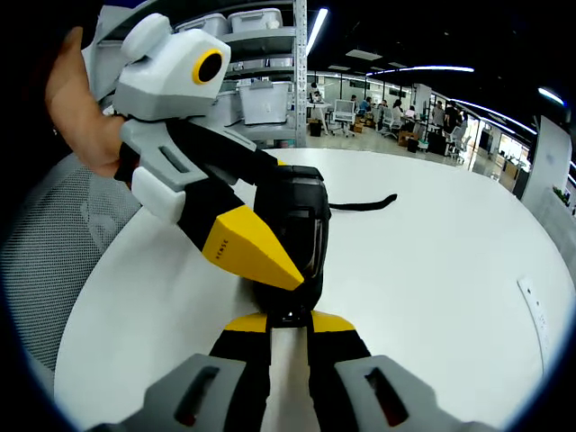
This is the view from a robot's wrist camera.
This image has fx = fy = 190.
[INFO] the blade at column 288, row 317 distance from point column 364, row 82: 656cm
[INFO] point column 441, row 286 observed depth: 13cm
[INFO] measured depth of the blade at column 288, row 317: 11cm
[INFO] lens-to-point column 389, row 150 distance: 310cm
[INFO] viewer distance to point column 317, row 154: 42cm
